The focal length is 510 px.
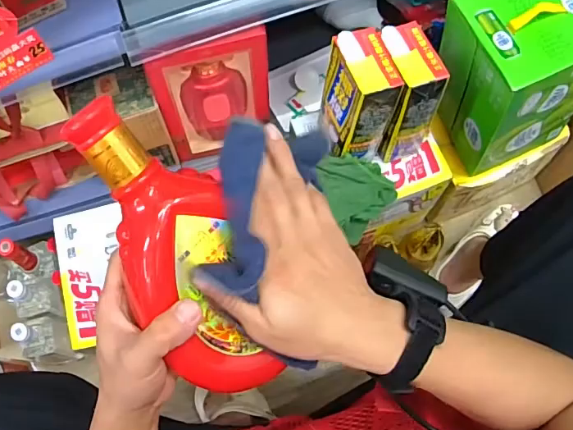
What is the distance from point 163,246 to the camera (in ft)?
0.999

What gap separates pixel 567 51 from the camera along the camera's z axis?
0.598 metres

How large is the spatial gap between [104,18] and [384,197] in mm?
441

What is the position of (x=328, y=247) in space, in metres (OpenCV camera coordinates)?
(0.028, 0.021, 0.332)

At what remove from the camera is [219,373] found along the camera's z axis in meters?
0.333

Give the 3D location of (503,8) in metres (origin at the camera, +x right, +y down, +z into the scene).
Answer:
(0.328, -0.265, 0.637)

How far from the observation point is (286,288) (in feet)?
1.025

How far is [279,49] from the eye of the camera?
0.902m

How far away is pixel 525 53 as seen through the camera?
23.75 inches

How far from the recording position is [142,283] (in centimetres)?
30.7

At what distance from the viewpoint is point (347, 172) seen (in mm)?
683

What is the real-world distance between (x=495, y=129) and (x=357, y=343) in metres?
0.482

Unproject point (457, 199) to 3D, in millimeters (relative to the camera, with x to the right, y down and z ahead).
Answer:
(313, -16, 887)

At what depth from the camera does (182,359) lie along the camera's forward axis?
0.320 meters
